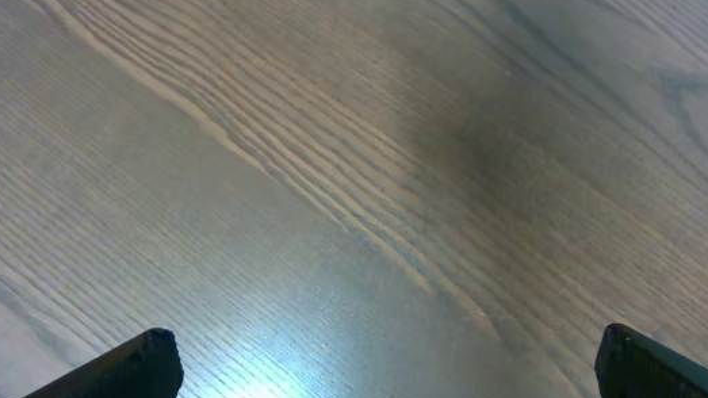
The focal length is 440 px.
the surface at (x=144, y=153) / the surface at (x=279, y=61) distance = 126 mm
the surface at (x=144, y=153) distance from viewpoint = 344 mm
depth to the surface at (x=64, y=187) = 341 mm
